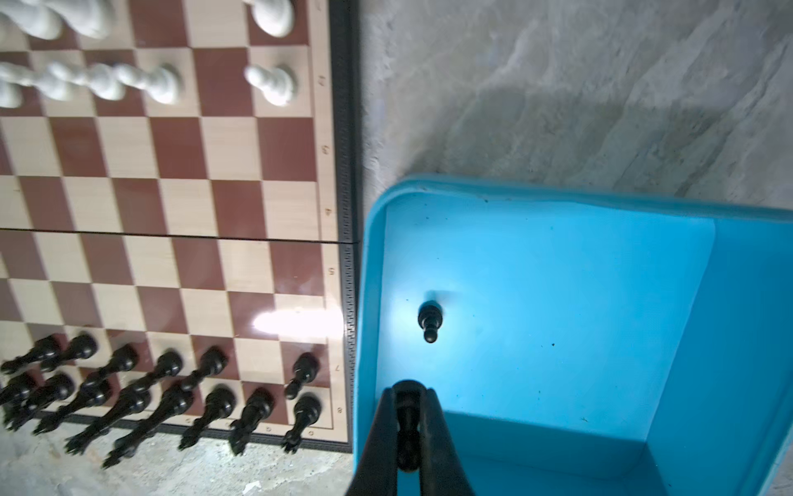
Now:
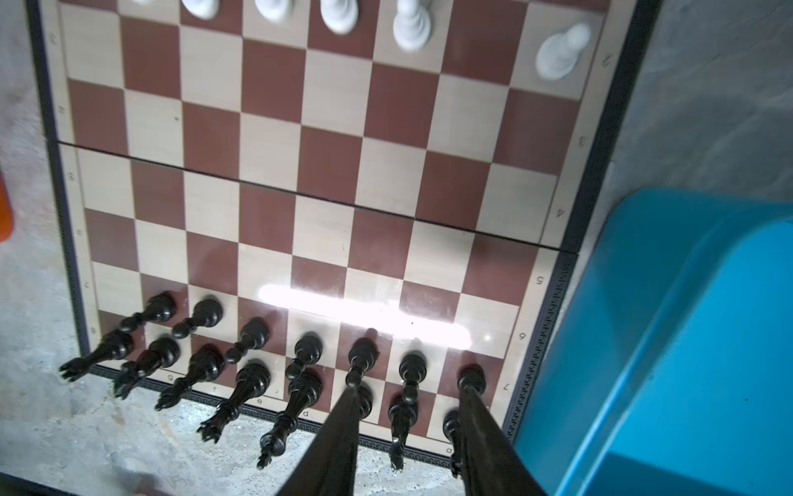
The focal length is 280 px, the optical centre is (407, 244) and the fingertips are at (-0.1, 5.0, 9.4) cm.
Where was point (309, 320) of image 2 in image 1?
[165, 338]
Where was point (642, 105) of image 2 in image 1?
[383, 108]
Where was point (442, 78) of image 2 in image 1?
[202, 120]
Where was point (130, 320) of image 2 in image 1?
[11, 363]
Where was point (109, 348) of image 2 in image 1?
[12, 391]
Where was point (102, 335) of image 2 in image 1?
[8, 381]
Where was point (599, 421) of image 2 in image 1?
[365, 374]
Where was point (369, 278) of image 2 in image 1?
[200, 294]
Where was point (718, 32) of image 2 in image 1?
[421, 36]
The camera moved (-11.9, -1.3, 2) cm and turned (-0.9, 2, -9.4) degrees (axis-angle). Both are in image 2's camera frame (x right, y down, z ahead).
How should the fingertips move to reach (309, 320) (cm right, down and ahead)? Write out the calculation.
Match in image 1: (165, 338)
Lens distortion: small
With the camera's turn undone = (165, 338) rotated by (0.9, -2, 9.4) degrees = (136, 293)
Disparity in x = 136 − 309 = -173 px
Pixels from centre = 136 − 407 = -271 px
Depth = (focal length × move right − pixels from centre × move ahead) ÷ disparity = (280 × (-11.9) − (-271) × 2) ÷ (-173) = (-3332 − (-542)) ÷ (-173) = -2790 ÷ (-173) = 16.1 cm
Right of the camera ≈ -5.7 cm
Down from the camera ≈ 4.1 cm
Offset = (right, down, depth) − fingertips = (-5.7, 4.1, 16.1) − (-0.1, 5.0, 9.4) = (-5.6, -0.9, 6.7) cm
If I closed now, would that point be between the fingertips? no
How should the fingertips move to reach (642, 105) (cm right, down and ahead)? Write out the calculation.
Match in image 1: (383, 108)
Lens distortion: small
With the camera's turn undone = (383, 108) rotated by (0.9, -2, 9.4) degrees = (396, 99)
Disparity in x = 396 − 642 = -246 px
Pixels from centre = 396 − 407 = -11 px
Depth = (focal length × move right − pixels from centre × move ahead) ÷ disparity = (280 × (-11.9) − (-11) × 2) ÷ (-246) = (-3332 − (-22)) ÷ (-246) = -3310 ÷ (-246) = 13.5 cm
Right of the camera ≈ 11.3 cm
Down from the camera ≈ -6.3 cm
Offset = (right, down, depth) − fingertips = (11.3, -6.3, 13.5) − (-0.1, 5.0, 9.4) = (11.4, -11.3, 4.1) cm
If I closed now, would that point be between the fingertips? no
